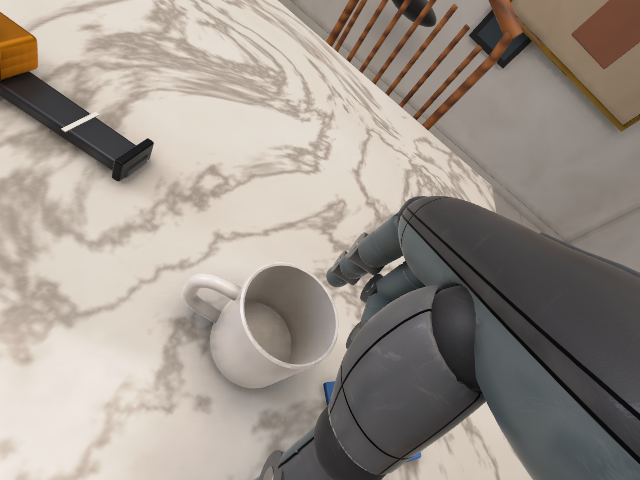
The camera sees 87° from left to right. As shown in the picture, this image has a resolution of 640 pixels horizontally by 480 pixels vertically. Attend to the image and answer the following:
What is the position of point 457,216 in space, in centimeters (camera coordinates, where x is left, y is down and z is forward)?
(-4.4, -0.7, 10.7)

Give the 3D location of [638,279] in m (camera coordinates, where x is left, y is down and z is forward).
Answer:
(-0.064, 0.008, 0.068)

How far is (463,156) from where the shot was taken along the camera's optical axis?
3032mm

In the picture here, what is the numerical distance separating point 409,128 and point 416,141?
0.137 ft

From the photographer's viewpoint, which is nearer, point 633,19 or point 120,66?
point 120,66

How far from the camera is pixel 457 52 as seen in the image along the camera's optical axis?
2.552 meters

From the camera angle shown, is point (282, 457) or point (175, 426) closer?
point (282, 457)

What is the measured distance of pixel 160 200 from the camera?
1.088 feet

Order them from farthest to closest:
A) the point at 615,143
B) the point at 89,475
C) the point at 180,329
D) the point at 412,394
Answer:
the point at 615,143 → the point at 180,329 → the point at 89,475 → the point at 412,394

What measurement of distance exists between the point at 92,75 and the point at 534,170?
3.381m

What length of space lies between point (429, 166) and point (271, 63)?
387 millimetres

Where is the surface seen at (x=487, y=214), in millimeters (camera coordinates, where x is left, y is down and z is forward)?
(-52, -8, 104)

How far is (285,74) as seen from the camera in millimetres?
601

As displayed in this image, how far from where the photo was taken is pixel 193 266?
0.314 meters

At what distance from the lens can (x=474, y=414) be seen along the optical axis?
41.4cm

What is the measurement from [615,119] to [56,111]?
333.6 centimetres

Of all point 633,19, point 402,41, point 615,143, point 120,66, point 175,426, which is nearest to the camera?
point 175,426

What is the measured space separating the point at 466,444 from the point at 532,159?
3.157m

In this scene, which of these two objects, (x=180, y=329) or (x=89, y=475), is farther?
(x=180, y=329)

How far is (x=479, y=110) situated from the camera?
9.082ft

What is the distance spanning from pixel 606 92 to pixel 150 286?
127.24 inches

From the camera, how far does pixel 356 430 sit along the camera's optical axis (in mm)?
94

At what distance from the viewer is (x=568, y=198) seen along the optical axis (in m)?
3.025
